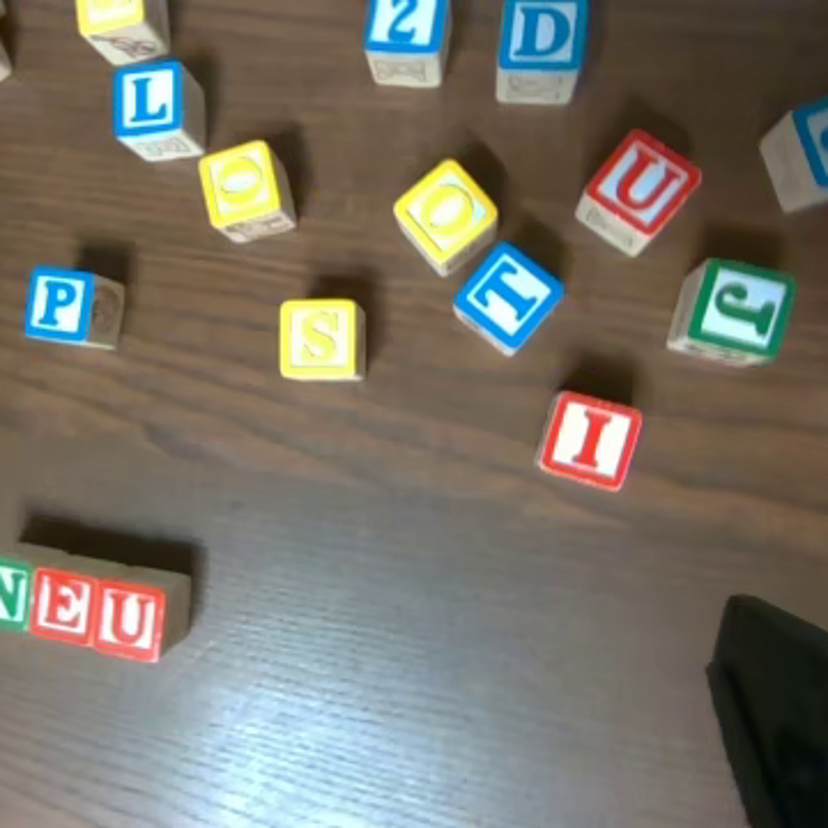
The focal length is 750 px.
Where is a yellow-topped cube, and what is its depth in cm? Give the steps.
Position in the image: (445, 208)
Edge pixels: (419, 184), (478, 252)
Span in the image = √((478 - 419)² + (252 - 184)²) = 90 px
Actual span ≈ 3.4 cm
Distance from the camera = focal length × actual span / span in the image = 750 × 3.4 / 90 = 28.3 cm
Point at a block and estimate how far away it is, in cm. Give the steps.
Position in the image: (638, 192)
Edge pixels: (602, 166), (670, 218)
Span in the image = √((670 - 602)² + (218 - 166)²) = 86 px
Actual span ≈ 3.0 cm
Distance from the camera = focal length × actual span / span in the image = 750 × 3.0 / 86 = 26.2 cm
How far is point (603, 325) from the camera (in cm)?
29.7
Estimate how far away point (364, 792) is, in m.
0.32
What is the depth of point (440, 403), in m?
0.31
